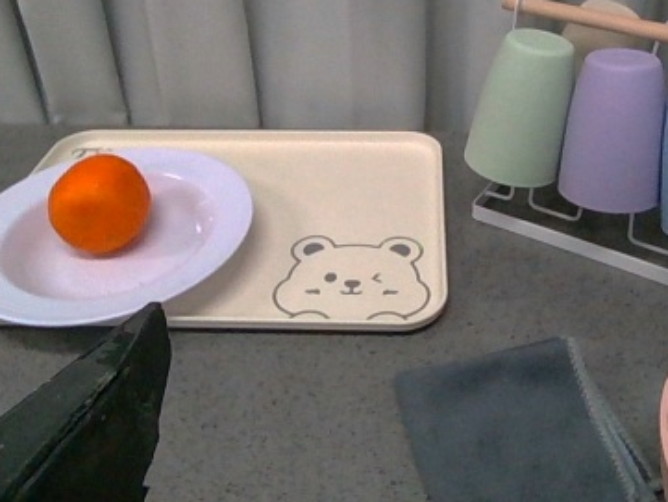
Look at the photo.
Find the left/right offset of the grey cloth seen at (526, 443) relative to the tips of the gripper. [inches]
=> right 2.6 inches
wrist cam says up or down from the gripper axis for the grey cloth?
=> down
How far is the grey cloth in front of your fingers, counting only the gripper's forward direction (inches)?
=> 8.3 inches
